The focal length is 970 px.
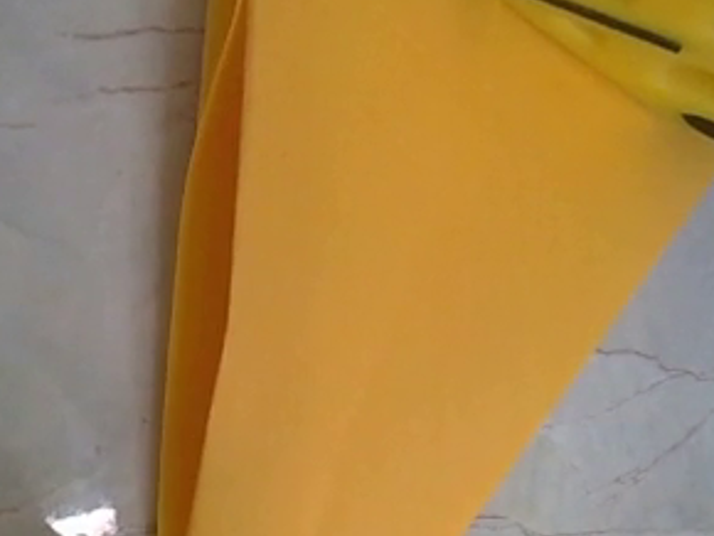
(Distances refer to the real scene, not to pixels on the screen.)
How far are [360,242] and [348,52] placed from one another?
0.059ft

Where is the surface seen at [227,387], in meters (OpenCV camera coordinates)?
(-0.012, 0.011, 0.089)

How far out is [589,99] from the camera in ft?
0.401

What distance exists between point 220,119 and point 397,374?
0.035 m

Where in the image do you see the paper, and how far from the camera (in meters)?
(392, 286), 0.103 meters

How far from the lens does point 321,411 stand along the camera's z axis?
97 millimetres

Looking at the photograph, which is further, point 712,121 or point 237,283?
point 712,121

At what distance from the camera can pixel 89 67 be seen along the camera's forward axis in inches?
3.02

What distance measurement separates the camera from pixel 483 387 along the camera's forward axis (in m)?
0.116

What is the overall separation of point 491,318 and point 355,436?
0.024m

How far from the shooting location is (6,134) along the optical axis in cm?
7.2

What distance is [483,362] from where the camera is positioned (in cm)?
11.6

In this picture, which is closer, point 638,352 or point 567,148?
point 567,148

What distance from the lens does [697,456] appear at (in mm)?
158

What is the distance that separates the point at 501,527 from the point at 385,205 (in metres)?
0.047

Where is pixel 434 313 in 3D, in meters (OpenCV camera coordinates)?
(0.008, 0.005, 0.108)

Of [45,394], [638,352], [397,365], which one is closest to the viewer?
[45,394]

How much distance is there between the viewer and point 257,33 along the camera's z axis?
8.7 cm
